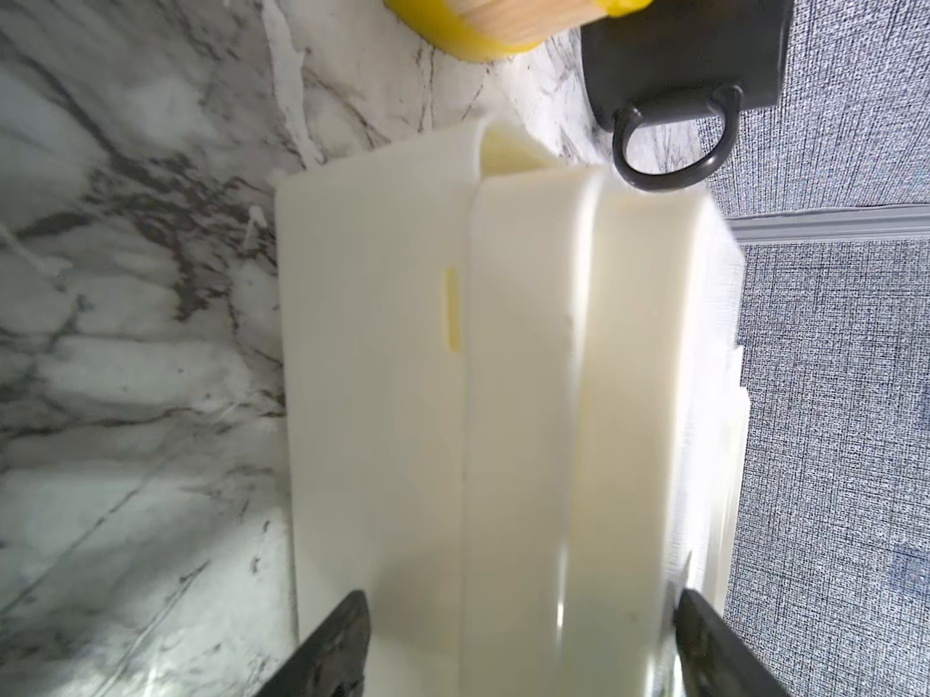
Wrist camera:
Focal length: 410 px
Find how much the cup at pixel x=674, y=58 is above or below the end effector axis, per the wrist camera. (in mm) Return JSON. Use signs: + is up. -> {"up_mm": 128}
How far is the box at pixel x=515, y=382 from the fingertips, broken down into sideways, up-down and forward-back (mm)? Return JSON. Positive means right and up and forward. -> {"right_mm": 1, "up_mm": 55, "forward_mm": 1}
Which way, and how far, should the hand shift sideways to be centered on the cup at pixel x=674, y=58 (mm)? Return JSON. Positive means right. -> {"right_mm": 83}
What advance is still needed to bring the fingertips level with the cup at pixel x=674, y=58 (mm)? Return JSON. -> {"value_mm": 193}
